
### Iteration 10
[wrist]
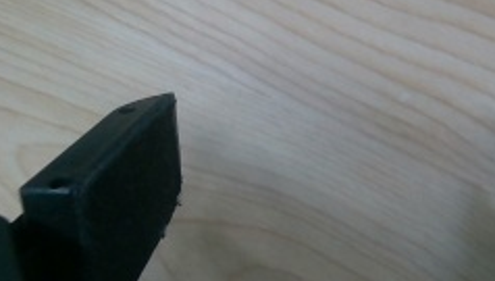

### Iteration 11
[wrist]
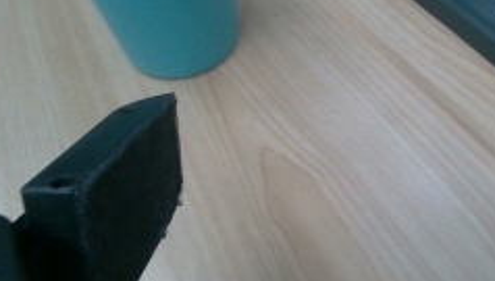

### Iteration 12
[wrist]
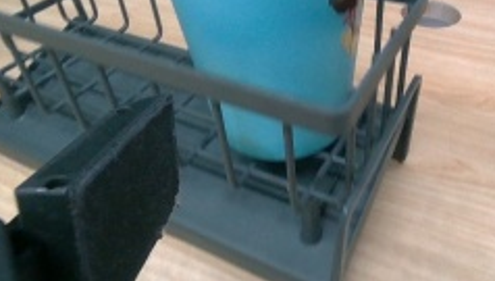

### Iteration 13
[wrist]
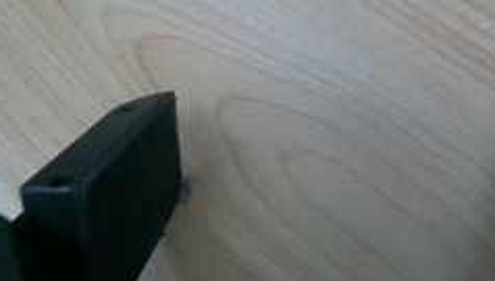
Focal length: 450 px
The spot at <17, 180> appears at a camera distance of 11.3 cm.
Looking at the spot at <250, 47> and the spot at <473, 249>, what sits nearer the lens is the spot at <473, 249>.
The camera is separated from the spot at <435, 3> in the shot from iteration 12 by 36.5 cm.
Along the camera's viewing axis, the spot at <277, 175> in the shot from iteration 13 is 10.4 cm out.
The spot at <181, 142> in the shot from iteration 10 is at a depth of 12.4 cm.
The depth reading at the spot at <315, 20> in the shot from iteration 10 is 13.6 cm.
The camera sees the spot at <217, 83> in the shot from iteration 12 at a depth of 13.7 cm.
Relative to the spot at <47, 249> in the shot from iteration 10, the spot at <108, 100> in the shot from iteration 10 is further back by 6.3 cm.
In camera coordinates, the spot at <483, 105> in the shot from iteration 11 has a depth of 19.5 cm.
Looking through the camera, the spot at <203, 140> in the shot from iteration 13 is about 11.0 cm away.
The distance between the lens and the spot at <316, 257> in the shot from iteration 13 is 9.6 cm.
